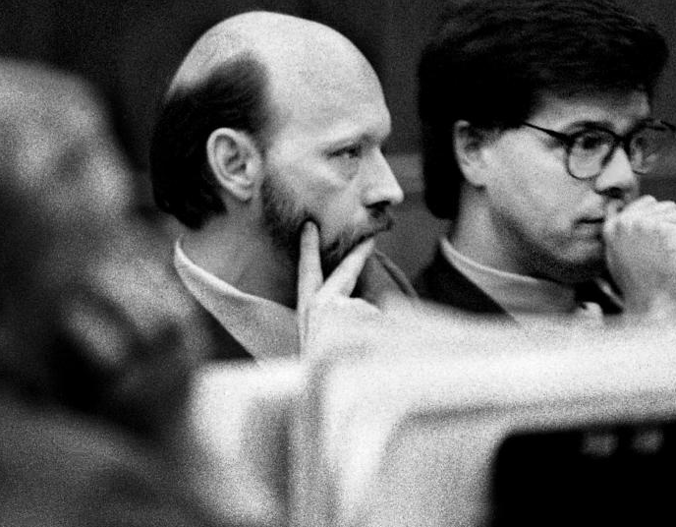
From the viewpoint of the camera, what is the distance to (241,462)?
550cm

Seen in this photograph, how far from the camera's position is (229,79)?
5725mm

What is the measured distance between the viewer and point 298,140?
575 centimetres

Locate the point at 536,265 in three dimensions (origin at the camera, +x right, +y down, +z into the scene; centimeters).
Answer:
(37, 0, 602)

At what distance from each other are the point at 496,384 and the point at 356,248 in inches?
16.7

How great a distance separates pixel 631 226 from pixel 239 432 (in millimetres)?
944

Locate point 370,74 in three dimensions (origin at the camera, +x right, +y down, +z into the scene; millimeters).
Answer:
(59, -339, 5795)

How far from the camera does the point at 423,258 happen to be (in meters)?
5.87

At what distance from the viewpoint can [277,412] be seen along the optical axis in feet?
18.2

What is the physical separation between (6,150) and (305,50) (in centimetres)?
196

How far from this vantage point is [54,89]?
16.8ft

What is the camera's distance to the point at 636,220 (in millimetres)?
6015

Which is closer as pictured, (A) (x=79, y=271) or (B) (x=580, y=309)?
(A) (x=79, y=271)

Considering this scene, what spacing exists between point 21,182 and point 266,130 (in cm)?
203

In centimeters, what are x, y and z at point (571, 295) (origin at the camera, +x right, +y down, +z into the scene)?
(43, 6, 601)

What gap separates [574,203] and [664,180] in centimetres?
18

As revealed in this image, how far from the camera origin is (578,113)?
5.94 meters

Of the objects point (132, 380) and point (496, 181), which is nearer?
point (132, 380)

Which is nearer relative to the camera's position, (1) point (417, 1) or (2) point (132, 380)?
(2) point (132, 380)

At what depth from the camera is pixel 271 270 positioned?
18.8 ft

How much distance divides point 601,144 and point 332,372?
0.71 m
